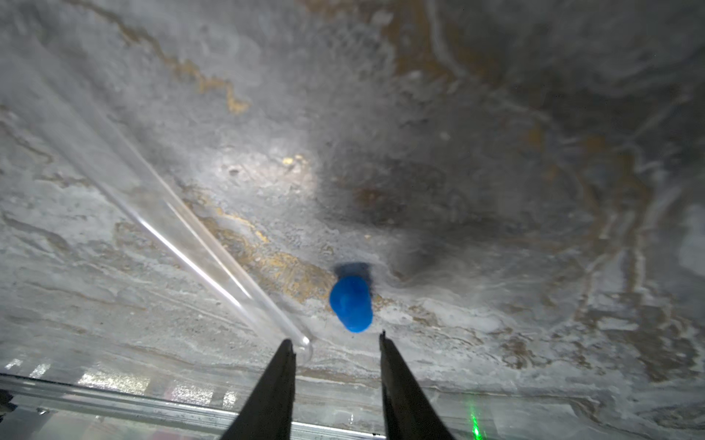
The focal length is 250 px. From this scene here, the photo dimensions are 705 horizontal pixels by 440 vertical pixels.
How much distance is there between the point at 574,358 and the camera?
0.123 meters

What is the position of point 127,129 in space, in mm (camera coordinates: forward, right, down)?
(77, -67, -25)

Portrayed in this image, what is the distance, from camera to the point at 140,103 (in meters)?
0.071

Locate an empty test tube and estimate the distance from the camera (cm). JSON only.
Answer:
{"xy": [172, 212], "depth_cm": 9.5}

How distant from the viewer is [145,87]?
6.9cm

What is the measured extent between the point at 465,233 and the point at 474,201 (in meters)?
0.013

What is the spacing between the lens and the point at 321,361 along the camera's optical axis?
15.3cm

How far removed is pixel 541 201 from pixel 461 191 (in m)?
0.024

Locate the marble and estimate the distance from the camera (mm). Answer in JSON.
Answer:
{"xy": [495, 151], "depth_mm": 69}

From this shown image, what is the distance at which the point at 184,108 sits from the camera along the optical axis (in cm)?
7.1

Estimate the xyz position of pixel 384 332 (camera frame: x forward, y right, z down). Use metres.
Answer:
(0.126, 0.022, 0.056)

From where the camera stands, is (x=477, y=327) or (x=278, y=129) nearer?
(x=278, y=129)

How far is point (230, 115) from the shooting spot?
0.233 feet

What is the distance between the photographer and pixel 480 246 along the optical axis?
0.291 ft

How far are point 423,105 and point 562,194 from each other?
51 mm

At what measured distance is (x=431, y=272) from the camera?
0.324 feet

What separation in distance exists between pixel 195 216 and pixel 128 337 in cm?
12.9

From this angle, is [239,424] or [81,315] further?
[81,315]
